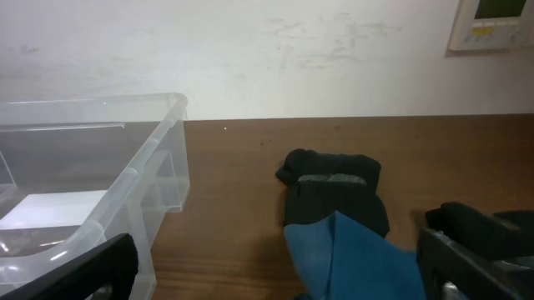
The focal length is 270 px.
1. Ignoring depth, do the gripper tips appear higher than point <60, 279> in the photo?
Yes.
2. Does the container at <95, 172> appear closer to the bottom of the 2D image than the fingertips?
No.
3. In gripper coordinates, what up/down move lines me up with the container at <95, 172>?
14.4 centimetres down.
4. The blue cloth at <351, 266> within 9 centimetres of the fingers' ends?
No.
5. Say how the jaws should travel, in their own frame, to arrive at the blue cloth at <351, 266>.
6.4 centimetres right, 9.1 centimetres down and 7.4 centimetres forward.
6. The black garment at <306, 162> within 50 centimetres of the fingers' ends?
Yes.
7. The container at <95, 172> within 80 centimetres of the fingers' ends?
Yes.
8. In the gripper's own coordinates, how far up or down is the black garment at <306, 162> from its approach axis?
11.5 centimetres down.
